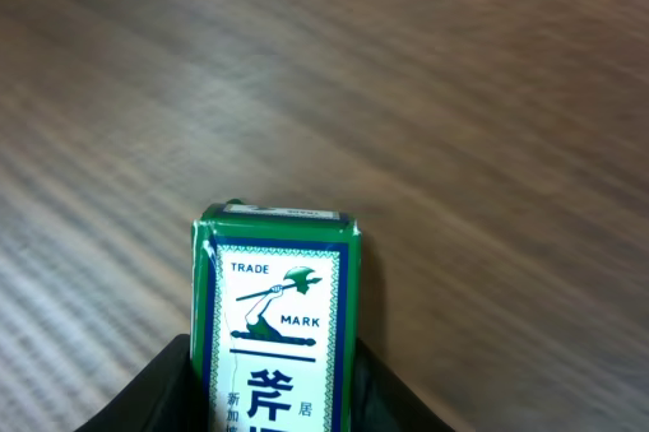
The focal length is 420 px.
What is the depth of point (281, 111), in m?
0.108
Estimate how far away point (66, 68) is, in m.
0.119
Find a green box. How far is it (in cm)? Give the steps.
Position in the image: (276, 255)
Opposite edges: (193, 315), (356, 317)
Size in pixels = √((356 - 193)² + (317 - 315)²) = 163 px
Actual size ≈ 3.1 cm
Depth = focal length × actual size / size in pixels = 420 × 3.1 / 163 = 8.0 cm
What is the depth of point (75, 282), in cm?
11.3
